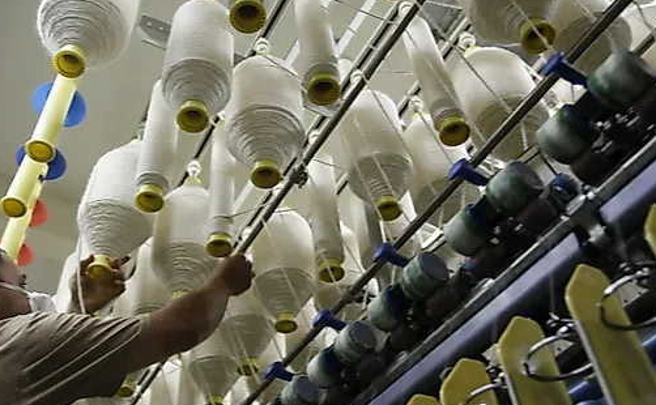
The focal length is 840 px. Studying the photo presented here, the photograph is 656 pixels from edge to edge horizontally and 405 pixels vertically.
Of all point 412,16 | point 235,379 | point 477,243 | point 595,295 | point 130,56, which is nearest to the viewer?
point 595,295

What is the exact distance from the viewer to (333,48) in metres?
1.37

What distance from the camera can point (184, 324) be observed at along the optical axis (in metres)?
1.18

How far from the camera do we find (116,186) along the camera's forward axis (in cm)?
160

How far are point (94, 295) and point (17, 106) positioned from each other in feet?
5.05

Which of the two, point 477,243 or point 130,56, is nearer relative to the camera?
point 477,243

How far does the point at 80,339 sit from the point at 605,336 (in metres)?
0.70

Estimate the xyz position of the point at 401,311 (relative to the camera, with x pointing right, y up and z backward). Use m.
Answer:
(0.10, -0.15, -1.16)

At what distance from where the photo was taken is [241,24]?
127cm

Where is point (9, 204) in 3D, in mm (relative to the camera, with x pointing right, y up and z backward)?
(-624, -4, -1629)

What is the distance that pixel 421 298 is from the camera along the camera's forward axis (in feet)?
3.70

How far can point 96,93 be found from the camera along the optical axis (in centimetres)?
284

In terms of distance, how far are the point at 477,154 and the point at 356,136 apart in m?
0.31

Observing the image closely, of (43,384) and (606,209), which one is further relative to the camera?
(43,384)

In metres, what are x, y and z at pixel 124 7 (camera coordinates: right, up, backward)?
(-0.34, 0.33, -1.41)

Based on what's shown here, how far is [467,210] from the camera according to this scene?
3.43 feet

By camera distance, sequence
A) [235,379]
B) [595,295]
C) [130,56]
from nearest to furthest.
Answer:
[595,295] → [235,379] → [130,56]

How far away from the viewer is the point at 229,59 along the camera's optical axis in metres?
1.40

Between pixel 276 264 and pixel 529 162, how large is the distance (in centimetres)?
50

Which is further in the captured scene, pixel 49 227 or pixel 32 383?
pixel 49 227

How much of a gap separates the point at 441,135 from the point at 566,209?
0.38m

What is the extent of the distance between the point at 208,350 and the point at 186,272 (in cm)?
19

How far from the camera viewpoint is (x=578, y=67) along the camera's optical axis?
130cm
